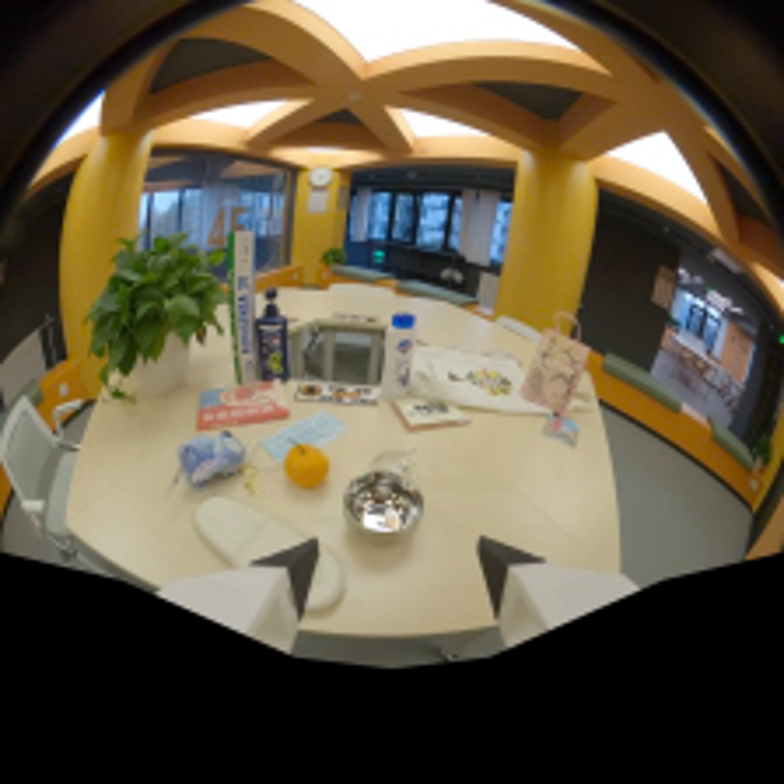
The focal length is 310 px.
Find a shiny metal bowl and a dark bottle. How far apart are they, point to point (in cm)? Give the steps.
Shiny metal bowl: pixel (383, 502), depth ≈ 41.4 cm
Dark bottle: pixel (271, 337), depth ≈ 67.8 cm
Offset across the image ≈ 39.6 cm
Depth offset = 67.8 - 41.4 = 26.4 cm
Straight-line distance = √(offset across the image² + depth offset²) = √(39.6² + 26.4²) = 47.6 cm
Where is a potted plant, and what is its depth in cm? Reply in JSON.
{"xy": [155, 306], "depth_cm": 45.5}
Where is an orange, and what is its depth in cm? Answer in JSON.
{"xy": [306, 467], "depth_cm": 45.0}
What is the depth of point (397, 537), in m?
0.384
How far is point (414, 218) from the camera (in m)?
5.054
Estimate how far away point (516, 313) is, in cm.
283.4
